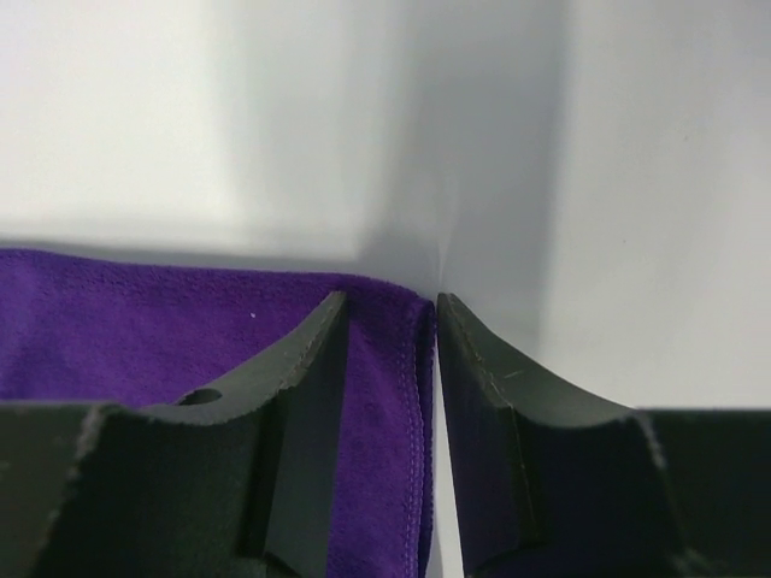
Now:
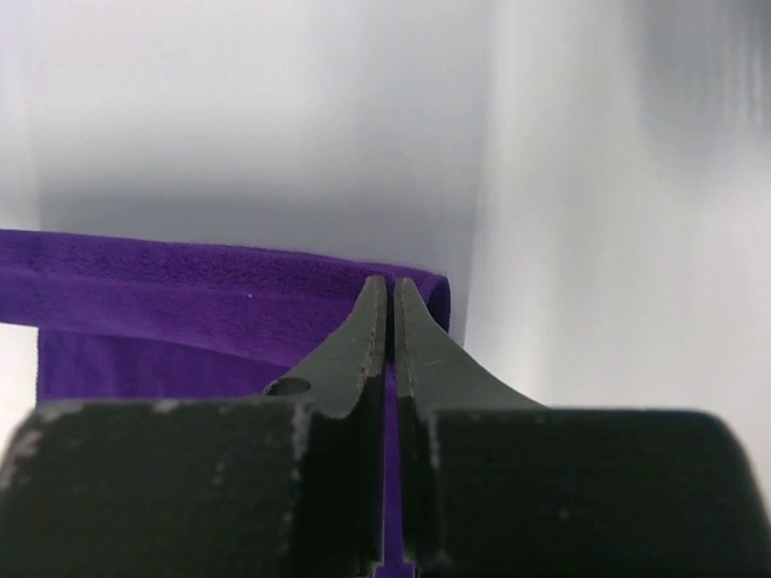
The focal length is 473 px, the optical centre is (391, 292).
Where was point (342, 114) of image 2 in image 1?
[212, 20]
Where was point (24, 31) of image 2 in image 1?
out of view
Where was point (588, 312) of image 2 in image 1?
[653, 347]
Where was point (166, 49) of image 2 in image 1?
out of view
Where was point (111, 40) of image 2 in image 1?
out of view
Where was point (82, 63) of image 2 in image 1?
out of view
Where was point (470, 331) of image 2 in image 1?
hidden
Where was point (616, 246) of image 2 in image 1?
[709, 234]
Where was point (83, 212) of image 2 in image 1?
out of view
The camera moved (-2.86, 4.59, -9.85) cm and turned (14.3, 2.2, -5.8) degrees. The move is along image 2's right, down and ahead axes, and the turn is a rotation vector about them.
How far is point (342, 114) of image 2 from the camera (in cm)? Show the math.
Same point in image 1: (212, 20)
Lens distortion: small
With the camera's turn undone = (212, 20) rotated by (-14.3, -2.2, 5.8) degrees = (231, 142)
Disparity in x = 231 - 342 = -111 px
Pixels from centre = 231 - 391 = -160 px
Depth = (focal length * move right - pixels from centre * move ahead) / disparity = (473 * (-2.86) - (-160) * (-9.85)) / (-111) = (-1352.78 - 1576) / (-111) = -2928.78 / (-111) = 26.4 cm
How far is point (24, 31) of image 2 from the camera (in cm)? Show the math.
Same point in image 1: out of view, so can't triangulate
Estimated depth: about 32.9 cm
